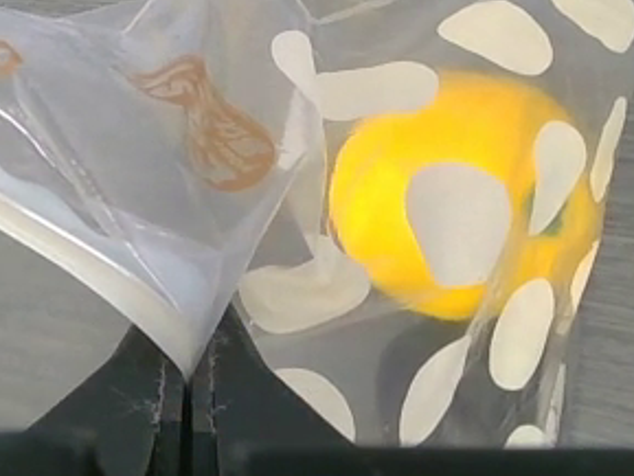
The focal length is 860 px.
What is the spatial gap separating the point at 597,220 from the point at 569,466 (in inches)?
11.95

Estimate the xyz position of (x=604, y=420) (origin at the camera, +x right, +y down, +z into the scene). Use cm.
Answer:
(10.2, 6.5, 32.6)

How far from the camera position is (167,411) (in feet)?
0.294

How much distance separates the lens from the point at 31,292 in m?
0.386

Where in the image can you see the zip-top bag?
(55, 170)

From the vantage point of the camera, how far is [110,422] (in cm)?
8.6

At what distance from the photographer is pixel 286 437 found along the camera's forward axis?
84mm

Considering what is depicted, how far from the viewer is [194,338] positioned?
11.5cm

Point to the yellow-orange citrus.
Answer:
(470, 196)

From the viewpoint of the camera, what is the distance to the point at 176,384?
0.099 m

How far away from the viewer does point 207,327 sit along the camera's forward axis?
0.393 ft

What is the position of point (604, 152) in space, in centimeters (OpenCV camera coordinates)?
(10.2, -3.1, 32.2)

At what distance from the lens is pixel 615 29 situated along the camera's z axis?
324mm
